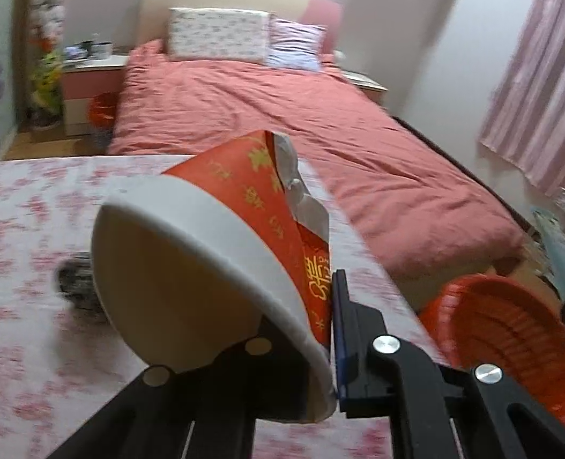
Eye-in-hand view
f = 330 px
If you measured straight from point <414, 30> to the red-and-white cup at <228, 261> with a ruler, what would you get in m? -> About 3.3 m
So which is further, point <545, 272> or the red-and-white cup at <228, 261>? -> Point <545, 272>
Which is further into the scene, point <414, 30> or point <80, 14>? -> Point <414, 30>
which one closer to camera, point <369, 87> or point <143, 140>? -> Point <143, 140>
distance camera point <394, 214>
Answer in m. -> About 0.9 m
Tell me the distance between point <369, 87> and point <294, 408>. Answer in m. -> About 2.6 m
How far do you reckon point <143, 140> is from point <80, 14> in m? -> About 1.5 m
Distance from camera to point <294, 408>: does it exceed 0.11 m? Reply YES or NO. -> NO
